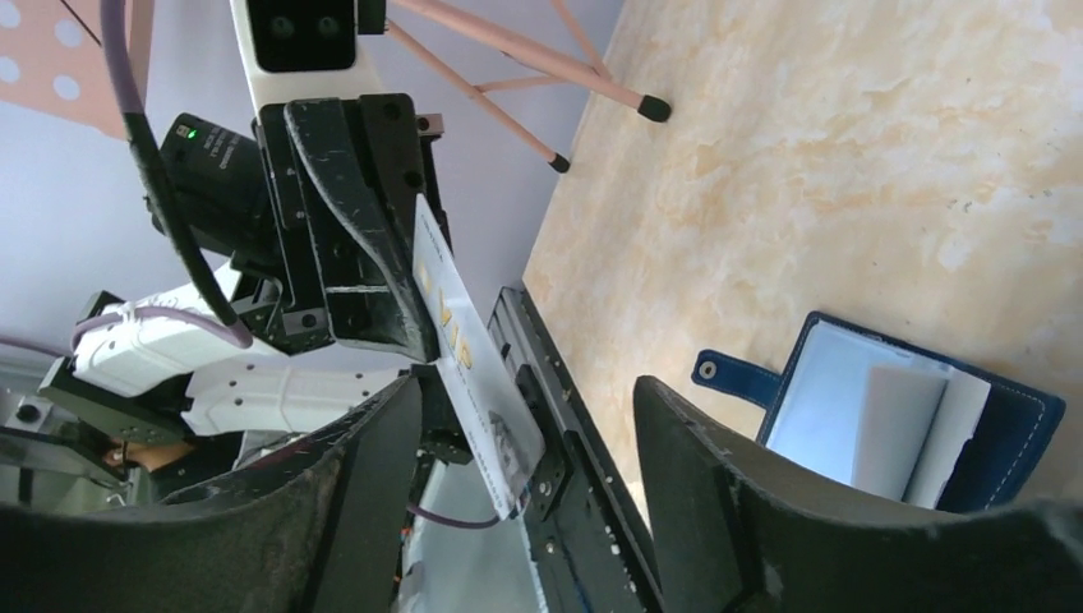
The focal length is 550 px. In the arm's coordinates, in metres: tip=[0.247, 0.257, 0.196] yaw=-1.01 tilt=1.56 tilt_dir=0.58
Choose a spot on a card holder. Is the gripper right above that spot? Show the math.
Card holder: pixel (1024, 411)
Going straight down, the gripper lands at: (944, 489)
Error right in the image: about 0.037 m
Error up in the image: about 0.016 m
Image right, in the arm's axes = (cos(yaw), sin(yaw)) = (cos(-1.01), sin(-1.01)) = (0.532, -0.847)
Image up, in the arm's axes = (-sin(yaw), cos(yaw)) = (0.847, 0.532)
Move = error right * image right + error up * image up = 0.037 * (0.532, -0.847) + 0.016 * (0.847, 0.532) = (0.033, -0.023) m
New position = tip + move = (0.247, 0.257) + (0.033, -0.023) = (0.280, 0.234) m
Distance to move = sqrt(0.033^2 + (-0.023)^2) = 0.040 m
Lined up (within 0.02 m)? 0.040 >= 0.02, so no
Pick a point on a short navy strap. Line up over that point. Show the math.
Short navy strap: pixel (723, 373)
Going straight down, the gripper lands at: (944, 489)
Error right in the image: about -0.078 m
Error up in the image: about 0.092 m
Image right, in the arm's axes = (cos(yaw), sin(yaw)) = (cos(-1.01), sin(-1.01)) = (0.532, -0.847)
Image up, in the arm's axes = (-sin(yaw), cos(yaw)) = (0.847, 0.532)
Move = error right * image right + error up * image up = -0.078 * (0.532, -0.847) + 0.092 * (0.847, 0.532) = (0.036, 0.115) m
New position = tip + move = (0.247, 0.257) + (0.036, 0.115) = (0.283, 0.372) m
Distance to move = sqrt(0.036^2 + 0.115^2) = 0.121 m
Lined up to begin with (within 0.02 m)? 0.121 >= 0.02, so no
